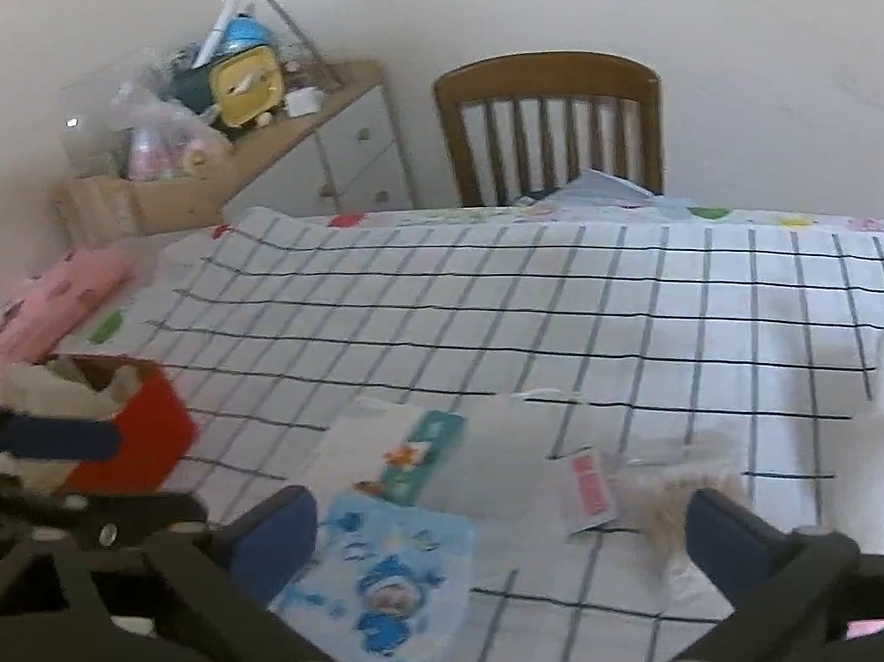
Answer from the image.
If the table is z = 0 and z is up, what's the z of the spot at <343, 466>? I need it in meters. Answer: about 0.023 m
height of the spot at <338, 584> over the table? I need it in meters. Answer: about 0.025 m
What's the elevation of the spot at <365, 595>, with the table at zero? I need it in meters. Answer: about 0.027 m
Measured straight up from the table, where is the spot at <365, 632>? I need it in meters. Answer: about 0.022 m
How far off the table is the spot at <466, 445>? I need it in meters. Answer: about 0.018 m
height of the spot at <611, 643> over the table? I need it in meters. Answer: about 0.000 m
